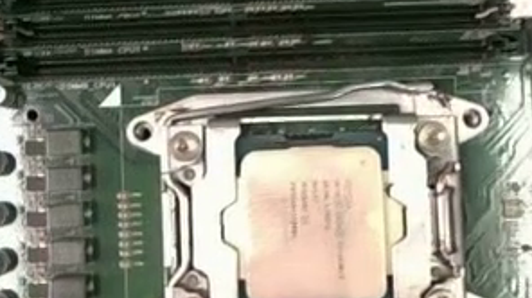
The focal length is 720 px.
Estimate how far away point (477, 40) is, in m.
0.20
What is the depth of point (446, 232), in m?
0.20
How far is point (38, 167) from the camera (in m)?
0.20
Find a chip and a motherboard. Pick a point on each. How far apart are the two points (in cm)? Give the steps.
Chip: at (310, 223), depth ≈ 19.5 cm
Motherboard: at (124, 166), depth ≈ 20.5 cm
Offset in the image plane ≈ 5.4 cm
Depth offset = 20.5 − 19.5 = 1.0 cm
Distance = √(offset in the image plane² + depth offset²) = √(5.4² + 1.0²) = 5.5 cm
